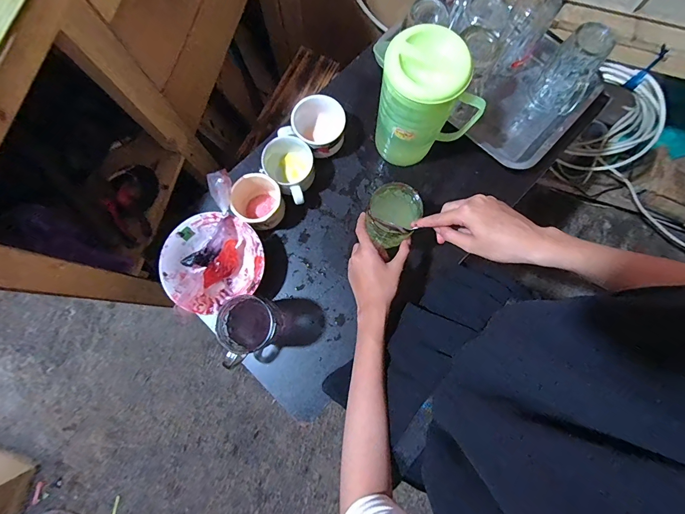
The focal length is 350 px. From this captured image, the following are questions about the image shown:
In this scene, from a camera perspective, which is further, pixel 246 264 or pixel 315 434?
pixel 315 434

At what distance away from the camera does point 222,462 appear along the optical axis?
1180 mm

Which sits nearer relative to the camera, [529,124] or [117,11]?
[117,11]

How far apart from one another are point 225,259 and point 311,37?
68.4cm

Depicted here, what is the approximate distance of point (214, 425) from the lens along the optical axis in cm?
121.3

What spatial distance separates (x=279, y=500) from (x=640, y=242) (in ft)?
5.283

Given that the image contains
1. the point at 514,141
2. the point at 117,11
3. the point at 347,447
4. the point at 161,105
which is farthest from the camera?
the point at 514,141

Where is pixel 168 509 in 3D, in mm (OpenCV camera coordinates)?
(-573, 833, 1165)

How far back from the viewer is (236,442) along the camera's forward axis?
47.47 inches

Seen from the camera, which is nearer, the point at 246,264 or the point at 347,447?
the point at 347,447

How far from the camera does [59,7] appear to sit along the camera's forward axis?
1.234ft

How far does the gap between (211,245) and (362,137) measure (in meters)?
0.319

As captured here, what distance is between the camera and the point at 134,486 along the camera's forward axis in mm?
1185

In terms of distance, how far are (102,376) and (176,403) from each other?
28.3cm

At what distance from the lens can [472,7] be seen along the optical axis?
55.9cm

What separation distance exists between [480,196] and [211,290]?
1.396ft

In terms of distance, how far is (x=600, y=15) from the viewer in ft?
2.371

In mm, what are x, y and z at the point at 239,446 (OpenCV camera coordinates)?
(-353, 645, 1203)

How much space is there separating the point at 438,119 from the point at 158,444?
4.426ft

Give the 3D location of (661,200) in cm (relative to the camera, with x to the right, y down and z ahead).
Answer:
(104.7, -18.6, 115.7)

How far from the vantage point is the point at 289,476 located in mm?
1170

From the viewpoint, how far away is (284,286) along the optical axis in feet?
1.914

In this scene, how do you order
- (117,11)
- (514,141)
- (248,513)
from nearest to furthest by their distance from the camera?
1. (117,11)
2. (514,141)
3. (248,513)
